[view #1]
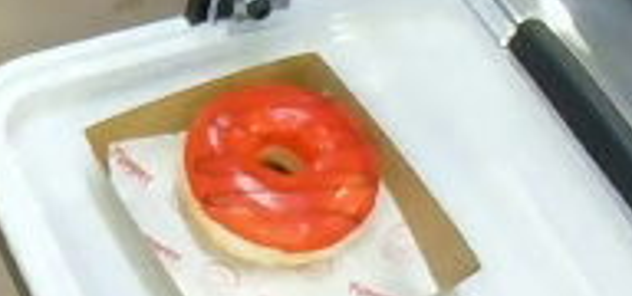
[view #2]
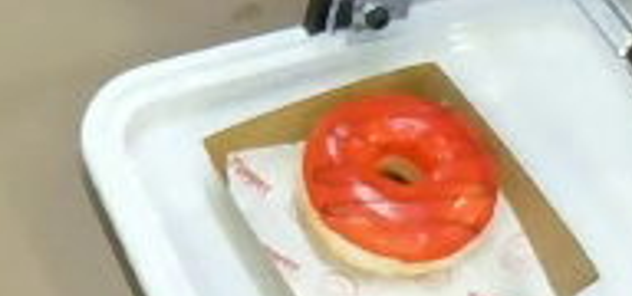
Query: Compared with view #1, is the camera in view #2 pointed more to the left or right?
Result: Left.
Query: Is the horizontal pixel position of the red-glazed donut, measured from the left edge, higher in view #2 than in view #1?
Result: Yes.
